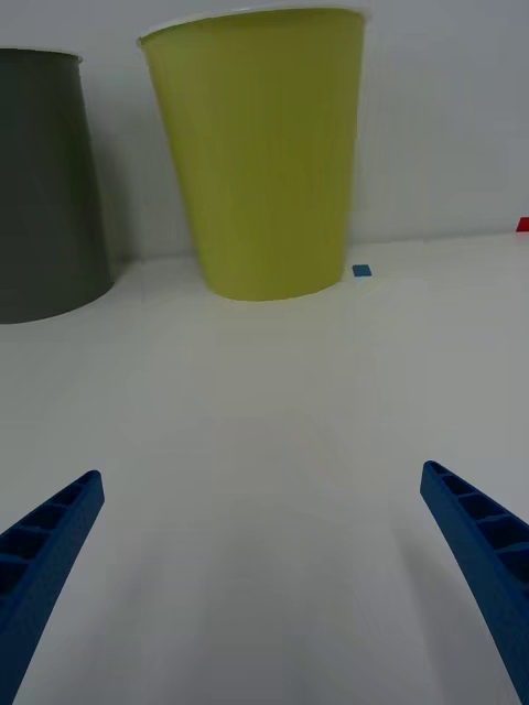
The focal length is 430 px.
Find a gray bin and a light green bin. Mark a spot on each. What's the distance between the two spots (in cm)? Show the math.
Gray bin: at (45, 198), depth: about 39.8 cm
Light green bin: at (266, 154), depth: about 35.8 cm
Difference in the image plane: about 20.5 cm
Depth difference = 39.8 - 35.8 = 4.0 cm
Straight-line distance = sqrt(difference in the image plane^2 + depth difference^2) = sqrt(20.5^2 + 4.0^2) = 20.9 cm
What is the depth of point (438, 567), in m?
0.173
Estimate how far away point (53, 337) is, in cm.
39.9
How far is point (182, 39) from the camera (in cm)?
32.1
